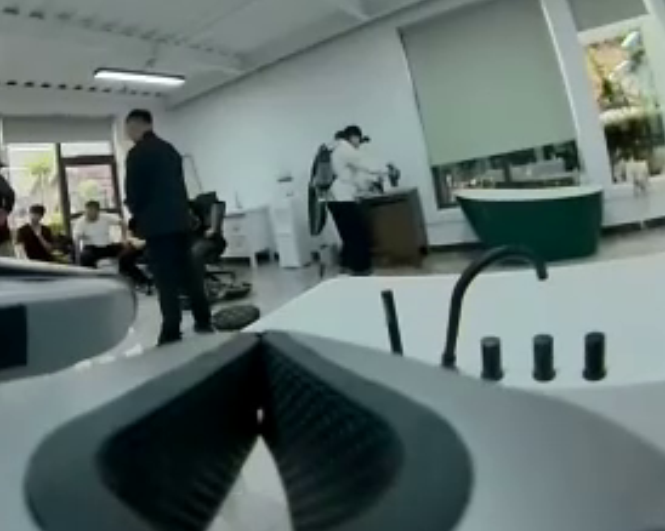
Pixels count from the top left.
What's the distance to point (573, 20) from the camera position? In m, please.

2.87

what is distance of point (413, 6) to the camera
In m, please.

3.43

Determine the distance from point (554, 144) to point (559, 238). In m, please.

1.16

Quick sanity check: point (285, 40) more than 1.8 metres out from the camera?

yes

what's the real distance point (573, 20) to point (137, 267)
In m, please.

5.75

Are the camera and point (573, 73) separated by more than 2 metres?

yes

